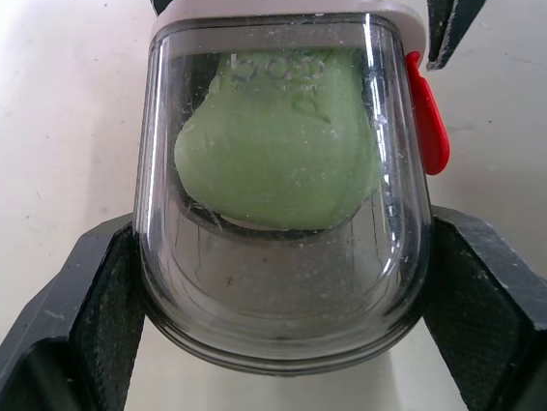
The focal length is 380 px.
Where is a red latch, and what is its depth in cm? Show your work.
Location: (432, 131)
Opposite edges: (418, 53), (439, 172)
Apparent size = √((439 - 418)² + (172 - 53)²) = 121 px
Actual size ≈ 3.0 cm
Depth = focal length × actual size / apparent size = 380 × 3.0 / 121 = 9.4 cm
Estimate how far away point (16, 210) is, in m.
0.142
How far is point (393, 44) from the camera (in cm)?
8.7
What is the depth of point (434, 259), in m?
0.079
